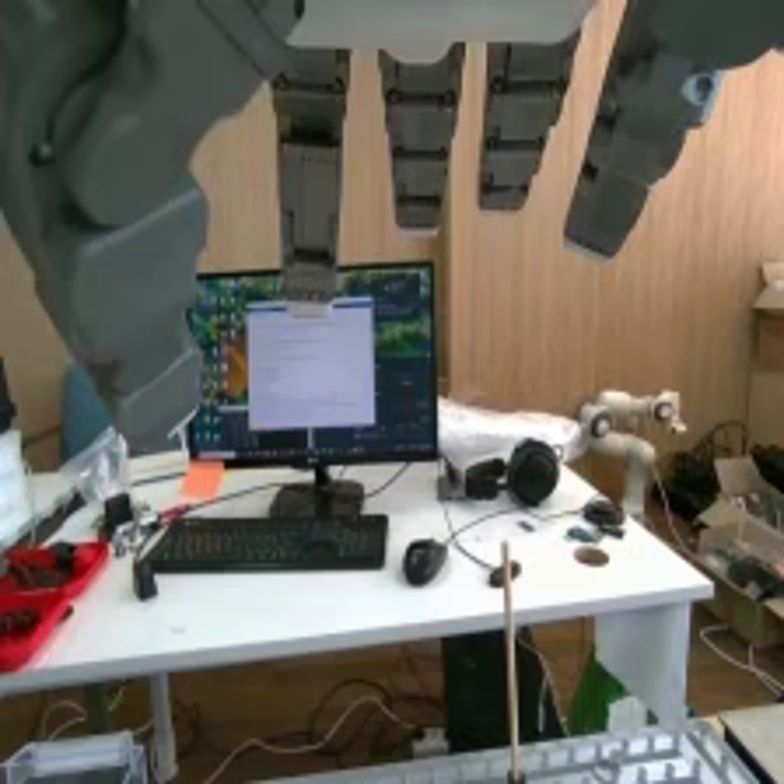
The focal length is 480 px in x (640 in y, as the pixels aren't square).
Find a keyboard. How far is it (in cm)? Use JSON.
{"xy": [271, 547], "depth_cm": 88.6}
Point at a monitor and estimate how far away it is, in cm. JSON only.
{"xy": [316, 376], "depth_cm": 103.6}
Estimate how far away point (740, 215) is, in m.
2.934
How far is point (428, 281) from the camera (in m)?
1.030
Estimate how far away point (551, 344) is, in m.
2.731
